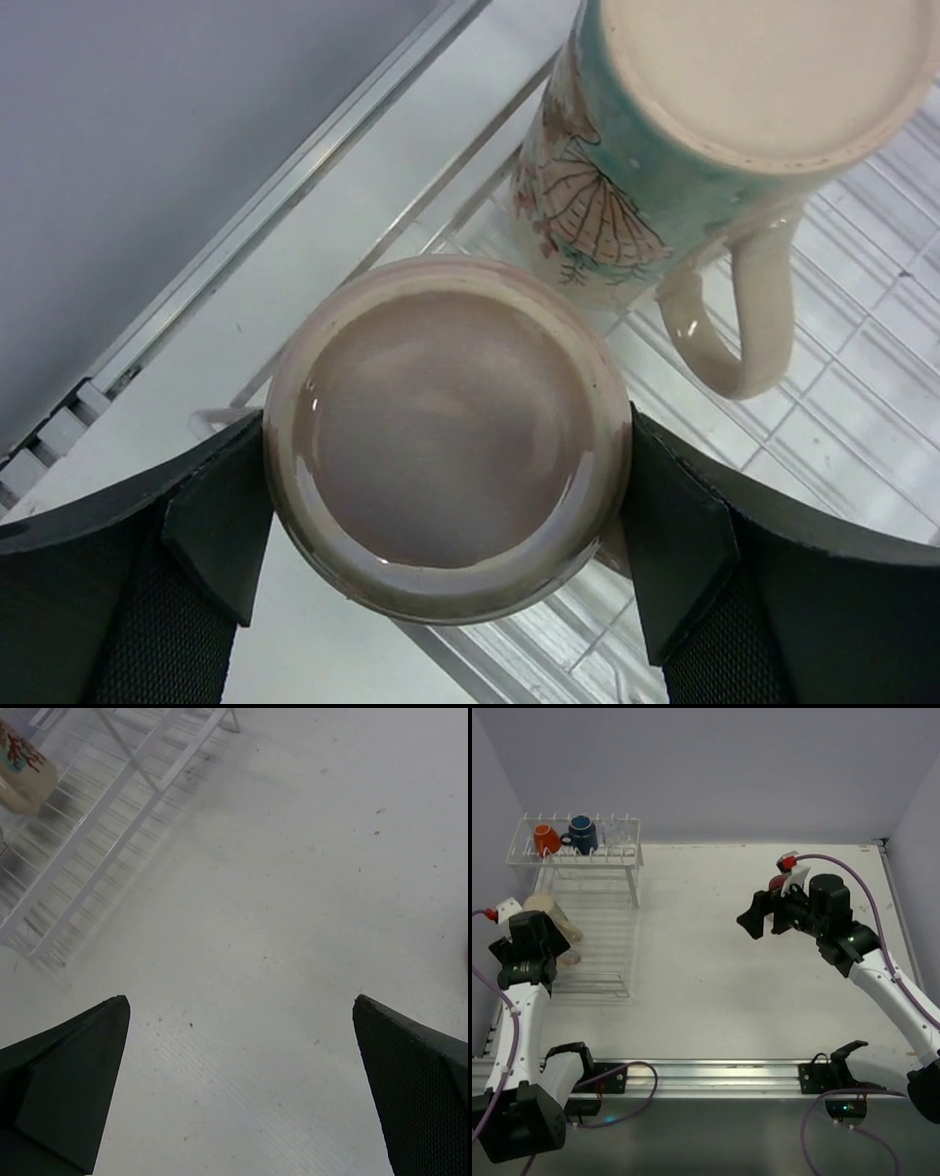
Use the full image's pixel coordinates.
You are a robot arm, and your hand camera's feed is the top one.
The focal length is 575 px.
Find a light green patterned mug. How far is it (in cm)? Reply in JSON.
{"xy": [689, 132], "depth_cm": 11.8}
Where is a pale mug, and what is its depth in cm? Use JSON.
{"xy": [446, 440], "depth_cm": 12.8}
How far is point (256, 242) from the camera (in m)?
0.307
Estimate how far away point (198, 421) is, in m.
0.294
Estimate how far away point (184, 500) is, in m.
0.099
